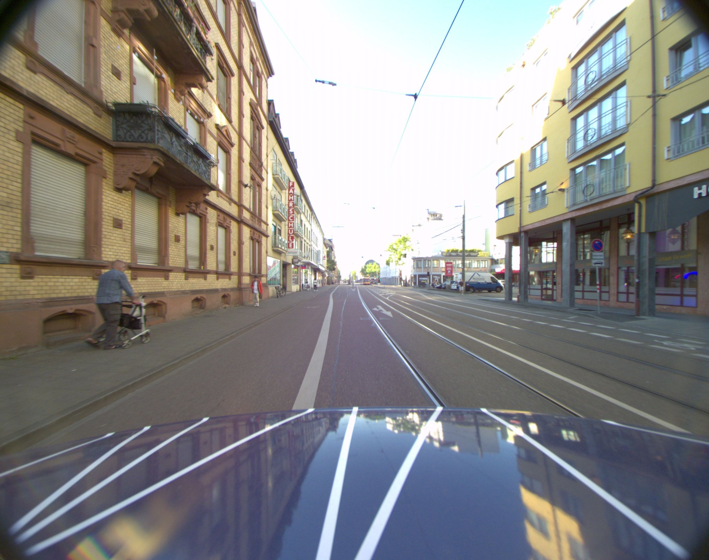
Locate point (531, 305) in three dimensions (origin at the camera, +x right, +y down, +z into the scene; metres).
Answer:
(11.67, 1.53, 16.59)

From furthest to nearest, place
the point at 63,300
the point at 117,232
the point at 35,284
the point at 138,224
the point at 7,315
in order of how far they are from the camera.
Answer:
the point at 138,224, the point at 117,232, the point at 63,300, the point at 35,284, the point at 7,315

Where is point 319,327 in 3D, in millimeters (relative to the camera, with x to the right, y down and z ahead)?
(-1298, 1616, 8925)

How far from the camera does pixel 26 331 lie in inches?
172

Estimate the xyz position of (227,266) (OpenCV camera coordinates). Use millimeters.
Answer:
(-6309, -812, 12235)

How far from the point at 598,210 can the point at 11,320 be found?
19707mm

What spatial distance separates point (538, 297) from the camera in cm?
1958

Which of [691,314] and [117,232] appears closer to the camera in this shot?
[117,232]

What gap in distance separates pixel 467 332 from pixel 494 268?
50936 mm

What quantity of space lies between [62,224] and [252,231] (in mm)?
9906

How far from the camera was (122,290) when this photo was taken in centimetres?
496

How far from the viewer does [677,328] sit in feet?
29.0

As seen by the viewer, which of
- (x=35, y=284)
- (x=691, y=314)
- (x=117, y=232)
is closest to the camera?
(x=35, y=284)

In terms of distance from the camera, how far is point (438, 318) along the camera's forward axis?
37.5 ft

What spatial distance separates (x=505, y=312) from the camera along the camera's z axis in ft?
45.8

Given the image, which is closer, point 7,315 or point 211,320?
point 7,315

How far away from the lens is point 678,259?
445 inches

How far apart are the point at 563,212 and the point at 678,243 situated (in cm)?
458

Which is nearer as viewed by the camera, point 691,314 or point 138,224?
point 138,224

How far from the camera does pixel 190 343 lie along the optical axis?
6.30 m

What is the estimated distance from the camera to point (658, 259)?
39.5 feet

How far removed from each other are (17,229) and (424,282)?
5234cm

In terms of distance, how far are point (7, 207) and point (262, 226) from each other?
508 inches
